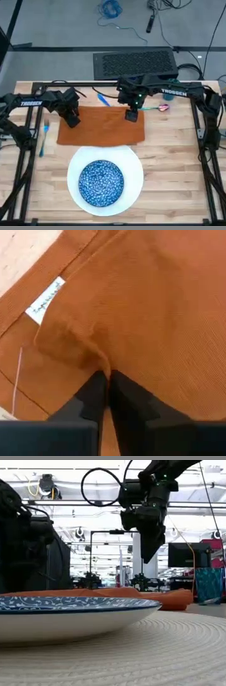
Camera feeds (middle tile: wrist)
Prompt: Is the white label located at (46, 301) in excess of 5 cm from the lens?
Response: yes

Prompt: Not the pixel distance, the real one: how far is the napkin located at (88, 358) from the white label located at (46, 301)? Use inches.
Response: 1.4 in

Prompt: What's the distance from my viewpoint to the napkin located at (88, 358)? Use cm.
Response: 10.5 cm

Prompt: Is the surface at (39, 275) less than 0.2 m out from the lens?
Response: yes

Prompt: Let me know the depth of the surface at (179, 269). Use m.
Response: 0.103 m

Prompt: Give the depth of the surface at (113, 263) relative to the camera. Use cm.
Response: 10.0 cm

